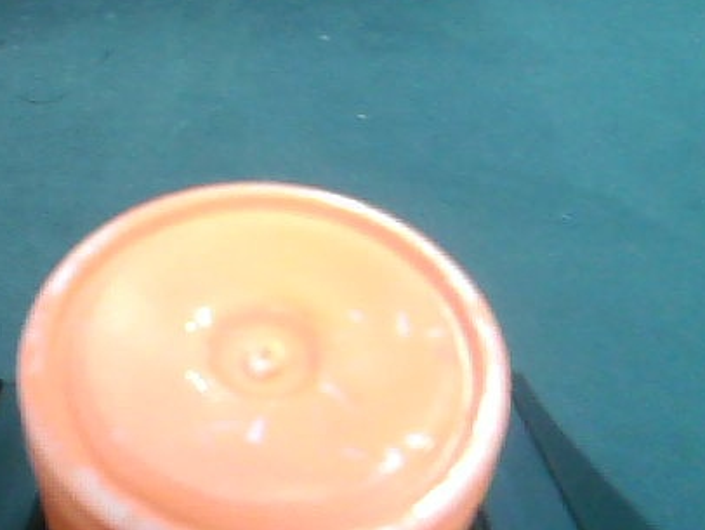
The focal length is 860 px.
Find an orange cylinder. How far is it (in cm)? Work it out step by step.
Position in the image: (263, 372)
Edges: (23, 412), (507, 412)
Apparent span = 507 - 23 = 484 px
True span ≈ 4.8 cm
Distance = focal length · true span / apparent span = 860 · 4.8 / 484 = 8.5 cm
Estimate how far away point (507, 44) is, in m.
0.77
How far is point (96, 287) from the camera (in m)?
0.10
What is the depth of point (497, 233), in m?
0.59
